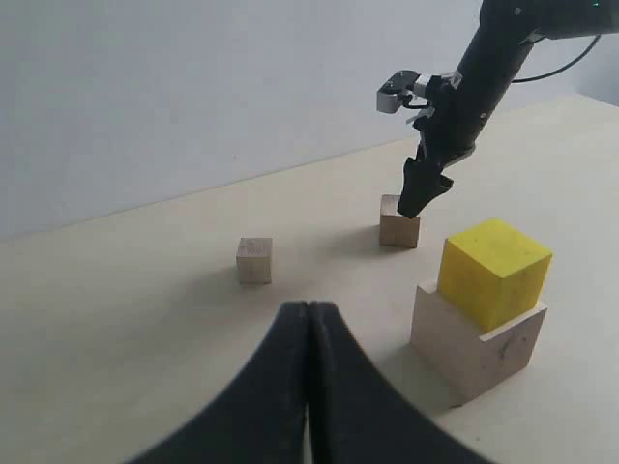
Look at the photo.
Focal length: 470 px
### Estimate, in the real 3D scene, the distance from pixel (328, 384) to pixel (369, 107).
77.6 centimeters or so.

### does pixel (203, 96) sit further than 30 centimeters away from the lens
yes

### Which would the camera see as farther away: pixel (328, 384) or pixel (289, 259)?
It's pixel (289, 259).

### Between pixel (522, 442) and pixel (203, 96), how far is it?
I'd say 55.9 centimeters.

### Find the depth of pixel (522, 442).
Close to 39.9 centimeters.

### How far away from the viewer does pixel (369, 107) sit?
That's 82.1 centimeters.

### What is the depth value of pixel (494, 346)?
40.2 centimeters, roughly.

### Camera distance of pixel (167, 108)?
Around 66.7 centimeters.

